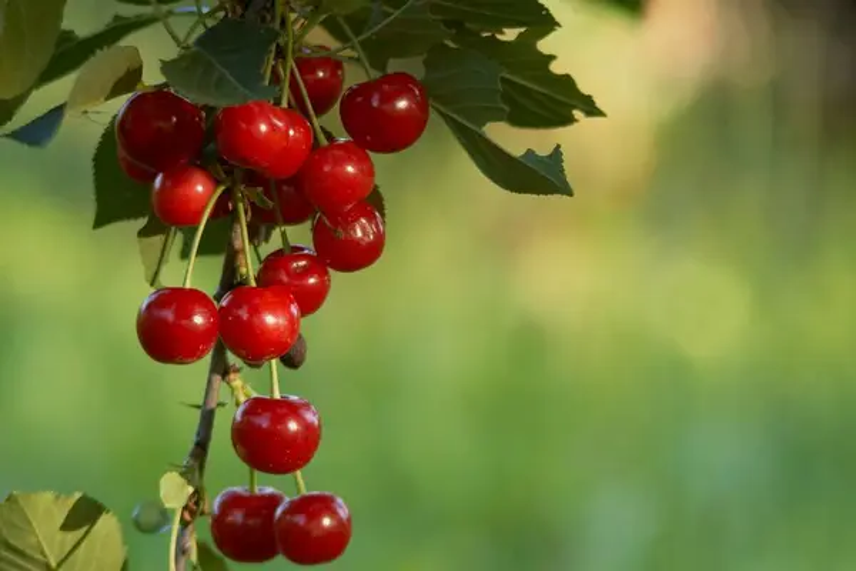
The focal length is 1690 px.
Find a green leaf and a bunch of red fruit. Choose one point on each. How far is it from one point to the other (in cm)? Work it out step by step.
Green leaf: at (478, 109), depth ~ 40.3 cm
Bunch of red fruit: at (283, 276), depth ~ 38.7 cm
Offset across the image ~ 6.0 cm
Depth offset = 40.3 - 38.7 = 1.6 cm
Total distance = sqrt(offset across the image**2 + depth offset**2) = sqrt(6.0**2 + 1.6**2) = 6.2 cm
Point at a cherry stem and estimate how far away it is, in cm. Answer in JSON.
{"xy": [200, 234], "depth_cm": 37.1}
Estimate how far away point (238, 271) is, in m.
0.388
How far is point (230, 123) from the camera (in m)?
0.359
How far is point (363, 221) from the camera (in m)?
0.394
